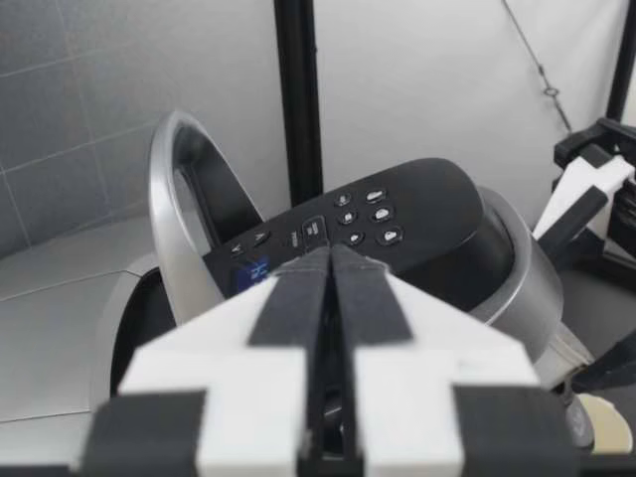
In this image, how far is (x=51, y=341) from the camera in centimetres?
25.6

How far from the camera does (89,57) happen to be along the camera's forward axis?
34.2cm

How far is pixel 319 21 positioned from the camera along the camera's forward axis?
1.427 feet

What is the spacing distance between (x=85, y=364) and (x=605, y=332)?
1.975 feet

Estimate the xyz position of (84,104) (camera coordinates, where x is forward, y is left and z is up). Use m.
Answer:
(0.349, 0.139, 0.072)

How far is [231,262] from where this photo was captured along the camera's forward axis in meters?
0.269

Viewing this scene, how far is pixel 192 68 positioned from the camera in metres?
0.391

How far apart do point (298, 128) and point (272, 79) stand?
0.131 feet

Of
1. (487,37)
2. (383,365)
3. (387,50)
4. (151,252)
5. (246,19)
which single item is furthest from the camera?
(487,37)

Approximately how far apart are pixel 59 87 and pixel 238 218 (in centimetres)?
12.9

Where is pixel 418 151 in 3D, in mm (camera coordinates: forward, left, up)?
(586, -74, 77)

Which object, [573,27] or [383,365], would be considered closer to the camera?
[383,365]

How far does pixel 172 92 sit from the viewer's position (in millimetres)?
387

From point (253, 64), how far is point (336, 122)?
8.9cm

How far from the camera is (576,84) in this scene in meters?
0.788

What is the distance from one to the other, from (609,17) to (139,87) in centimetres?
64.2

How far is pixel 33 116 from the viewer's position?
1.085 ft

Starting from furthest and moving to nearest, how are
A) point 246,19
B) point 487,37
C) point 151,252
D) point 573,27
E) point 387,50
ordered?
1. point 573,27
2. point 487,37
3. point 387,50
4. point 246,19
5. point 151,252

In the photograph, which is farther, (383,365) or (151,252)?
(151,252)

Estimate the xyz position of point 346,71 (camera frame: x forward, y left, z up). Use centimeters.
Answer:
(47.5, -0.6, 12.3)

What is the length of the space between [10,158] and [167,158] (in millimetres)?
170

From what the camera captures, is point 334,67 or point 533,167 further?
point 533,167

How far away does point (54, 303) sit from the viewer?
27.9cm
